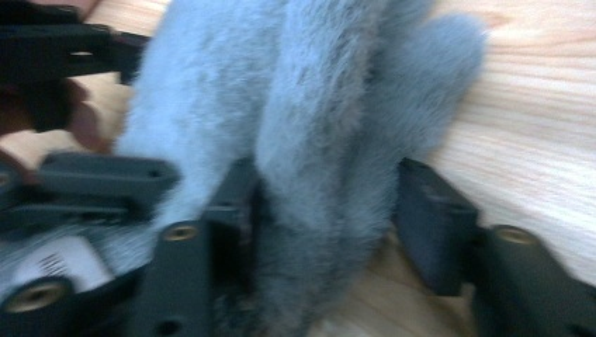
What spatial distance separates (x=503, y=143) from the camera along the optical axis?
0.10m

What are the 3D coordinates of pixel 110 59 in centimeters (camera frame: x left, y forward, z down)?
(8.7, 14.1, -5.1)

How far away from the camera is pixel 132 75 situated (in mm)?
151

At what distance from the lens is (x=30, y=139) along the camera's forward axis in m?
0.21

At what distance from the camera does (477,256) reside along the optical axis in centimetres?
6.6

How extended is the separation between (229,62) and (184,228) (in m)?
0.05

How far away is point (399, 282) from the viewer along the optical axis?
0.10 metres

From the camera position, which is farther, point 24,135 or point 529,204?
point 24,135

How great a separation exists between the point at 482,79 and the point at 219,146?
9.3 centimetres

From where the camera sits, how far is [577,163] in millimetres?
96

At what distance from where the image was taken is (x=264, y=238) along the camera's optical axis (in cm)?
8.9

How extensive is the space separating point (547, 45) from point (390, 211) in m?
0.09

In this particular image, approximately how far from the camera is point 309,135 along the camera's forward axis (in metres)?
0.08

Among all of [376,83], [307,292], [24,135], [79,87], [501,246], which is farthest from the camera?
[24,135]

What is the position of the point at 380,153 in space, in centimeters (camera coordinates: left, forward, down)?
(-2.7, 9.8, -0.5)

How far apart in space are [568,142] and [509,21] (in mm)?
55

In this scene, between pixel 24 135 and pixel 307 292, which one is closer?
pixel 307 292

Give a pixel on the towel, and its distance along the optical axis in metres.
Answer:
(309, 118), 0.083 metres
